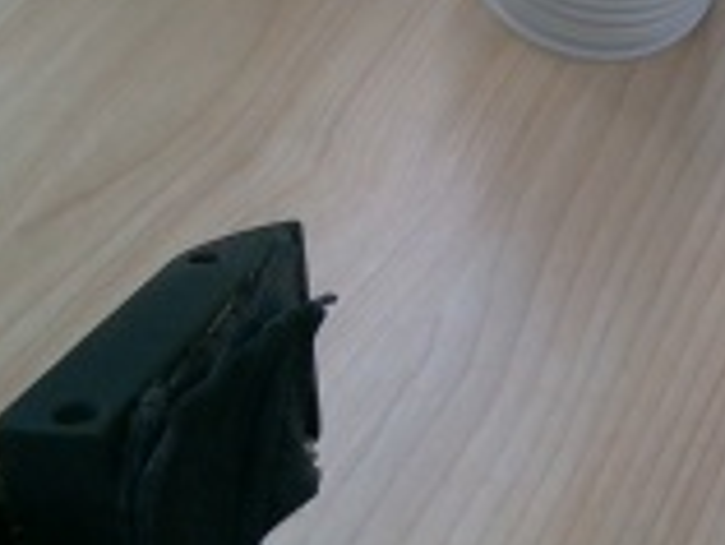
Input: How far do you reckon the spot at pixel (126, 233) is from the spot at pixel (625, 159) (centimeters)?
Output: ~12.5 cm.
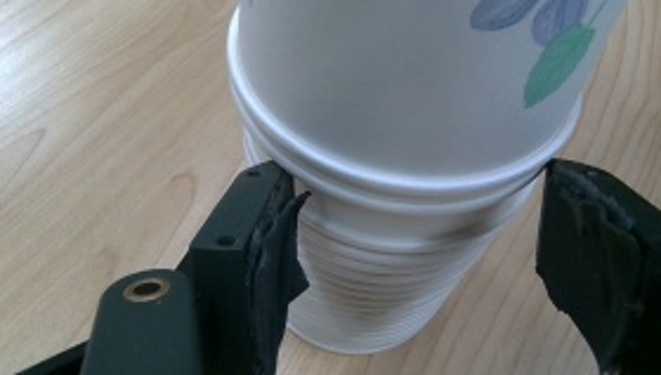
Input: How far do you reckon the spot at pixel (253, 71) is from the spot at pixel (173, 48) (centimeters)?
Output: ~18.2 cm.
